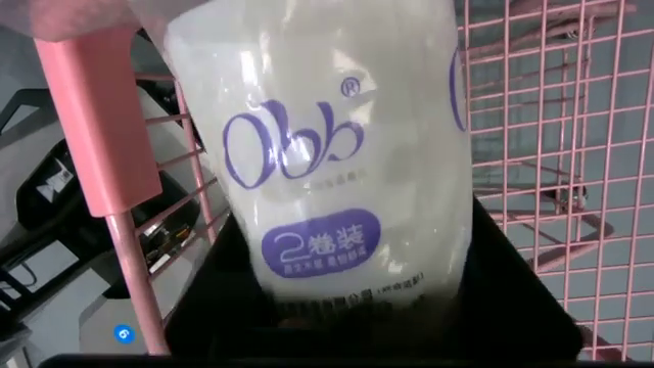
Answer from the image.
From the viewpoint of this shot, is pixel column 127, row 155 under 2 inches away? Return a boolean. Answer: False
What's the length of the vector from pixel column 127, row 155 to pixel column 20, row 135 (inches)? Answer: 30 inches
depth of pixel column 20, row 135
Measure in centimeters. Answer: 65 centimeters
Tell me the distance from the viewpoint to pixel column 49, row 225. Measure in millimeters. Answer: 656 millimeters
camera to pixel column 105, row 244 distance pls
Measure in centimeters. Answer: 68 centimeters
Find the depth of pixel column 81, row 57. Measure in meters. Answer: 0.11 meters
